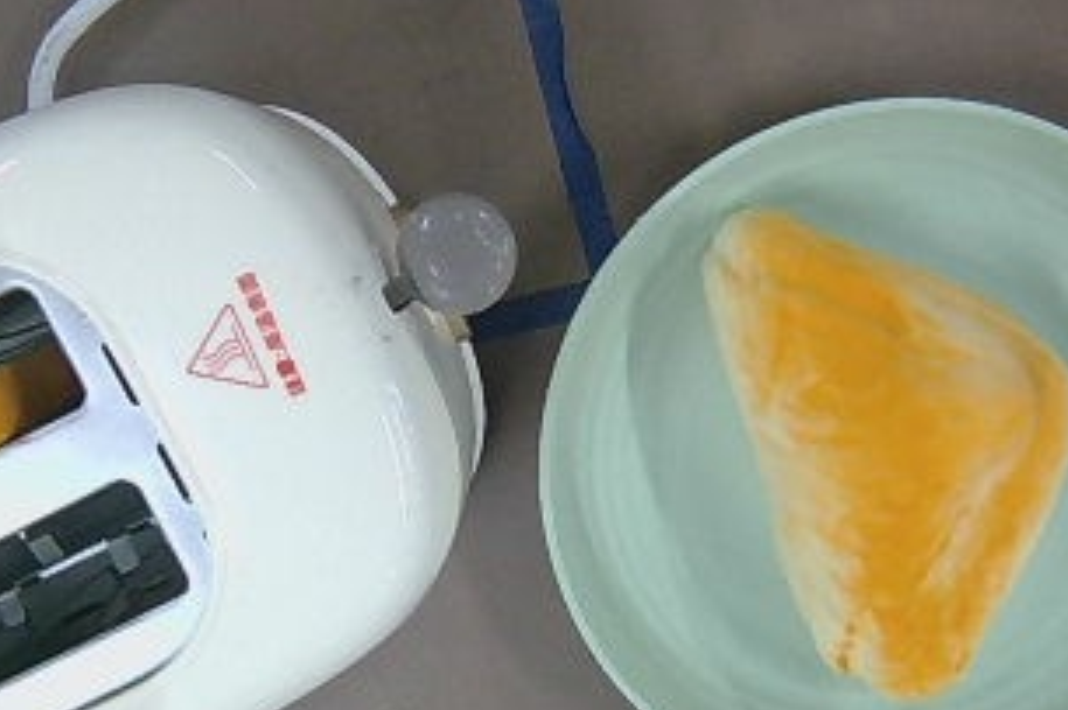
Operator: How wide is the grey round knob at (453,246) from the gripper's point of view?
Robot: 2.3 cm
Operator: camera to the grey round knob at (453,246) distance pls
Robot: 32.7 cm
